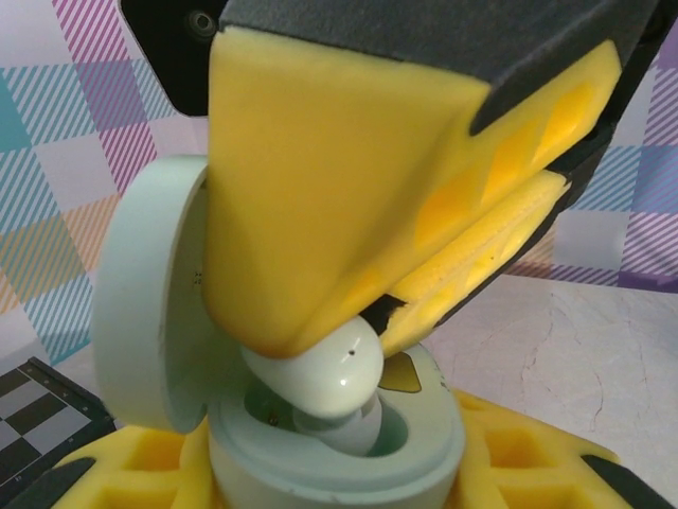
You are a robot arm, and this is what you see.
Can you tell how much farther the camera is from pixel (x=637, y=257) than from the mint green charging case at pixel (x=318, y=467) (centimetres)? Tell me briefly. 52.3 cm behind.
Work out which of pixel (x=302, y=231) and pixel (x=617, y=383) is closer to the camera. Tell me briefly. It looks like pixel (x=302, y=231) is nearer.
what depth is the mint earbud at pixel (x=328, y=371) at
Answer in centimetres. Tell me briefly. Maybe 5.2 cm.
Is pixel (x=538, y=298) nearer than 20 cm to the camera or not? nope
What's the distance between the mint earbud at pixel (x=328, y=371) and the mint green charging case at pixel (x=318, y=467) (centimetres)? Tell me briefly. roughly 1.1 cm
